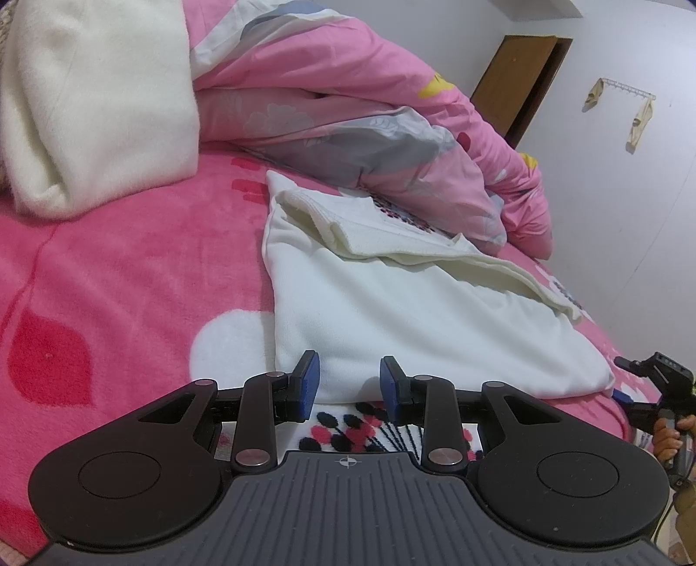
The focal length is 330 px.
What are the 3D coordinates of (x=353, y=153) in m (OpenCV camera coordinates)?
(0.006, -0.208, 0.484)

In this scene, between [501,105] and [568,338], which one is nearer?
[568,338]

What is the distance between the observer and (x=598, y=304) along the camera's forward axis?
1.266 meters

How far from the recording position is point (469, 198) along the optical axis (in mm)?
552

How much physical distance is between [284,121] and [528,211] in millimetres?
770

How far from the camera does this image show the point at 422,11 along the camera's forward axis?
1933mm

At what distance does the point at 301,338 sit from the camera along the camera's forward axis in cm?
15.9

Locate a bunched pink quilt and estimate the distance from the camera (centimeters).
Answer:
(348, 117), 45.5 centimeters

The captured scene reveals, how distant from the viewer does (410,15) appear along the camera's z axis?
76.87 inches

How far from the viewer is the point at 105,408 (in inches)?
3.67

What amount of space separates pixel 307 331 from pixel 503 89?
2.766 m

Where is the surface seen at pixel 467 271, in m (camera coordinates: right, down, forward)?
(0.121, -0.014, 0.316)

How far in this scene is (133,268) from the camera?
154mm

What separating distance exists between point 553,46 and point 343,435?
2754mm

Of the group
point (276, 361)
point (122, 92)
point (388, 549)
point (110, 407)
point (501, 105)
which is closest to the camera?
point (388, 549)

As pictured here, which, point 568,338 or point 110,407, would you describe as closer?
point 110,407

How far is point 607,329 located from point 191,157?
170.2cm

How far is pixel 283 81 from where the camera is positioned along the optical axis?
14.59 inches
